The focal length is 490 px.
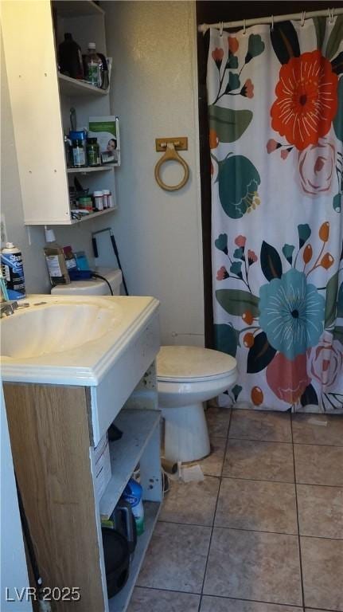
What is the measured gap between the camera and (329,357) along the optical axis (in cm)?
242

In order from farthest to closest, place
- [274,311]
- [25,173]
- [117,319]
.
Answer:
[274,311] > [25,173] > [117,319]

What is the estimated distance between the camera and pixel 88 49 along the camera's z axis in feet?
6.57

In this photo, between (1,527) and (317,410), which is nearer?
(1,527)

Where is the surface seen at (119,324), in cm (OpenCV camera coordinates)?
(-14, 5, 136)

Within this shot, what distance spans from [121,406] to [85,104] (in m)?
1.50

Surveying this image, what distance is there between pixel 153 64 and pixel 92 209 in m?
0.76

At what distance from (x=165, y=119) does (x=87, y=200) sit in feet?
1.93

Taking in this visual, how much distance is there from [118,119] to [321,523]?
1.87 m

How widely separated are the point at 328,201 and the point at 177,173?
2.32 feet

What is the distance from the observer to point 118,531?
1.54 m

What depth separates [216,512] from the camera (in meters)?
1.84

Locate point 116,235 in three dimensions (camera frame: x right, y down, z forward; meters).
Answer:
(-0.28, -0.35, 2.49)

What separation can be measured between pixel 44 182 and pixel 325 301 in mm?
1397

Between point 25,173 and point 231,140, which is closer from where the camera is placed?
point 25,173

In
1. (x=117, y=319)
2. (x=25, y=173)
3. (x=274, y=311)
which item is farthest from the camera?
(x=274, y=311)

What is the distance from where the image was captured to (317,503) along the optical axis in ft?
6.14

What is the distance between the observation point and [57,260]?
185 cm

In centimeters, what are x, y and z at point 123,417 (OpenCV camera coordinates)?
(-16, 39, 171)

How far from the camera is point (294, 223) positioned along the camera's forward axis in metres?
2.28

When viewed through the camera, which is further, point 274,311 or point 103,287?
point 274,311

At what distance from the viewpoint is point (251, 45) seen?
7.04ft

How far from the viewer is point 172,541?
5.61 feet
